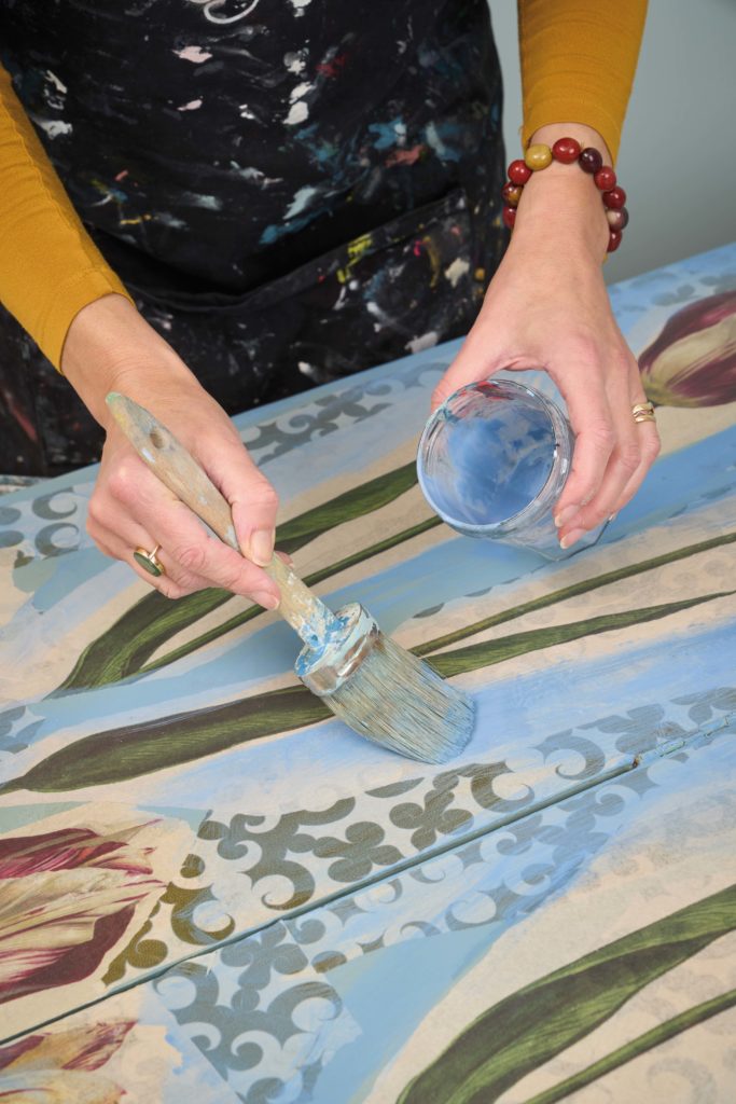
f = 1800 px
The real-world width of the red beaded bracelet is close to 0.067m.
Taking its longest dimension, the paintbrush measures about 0.247m.
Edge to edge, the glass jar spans 0.083m.
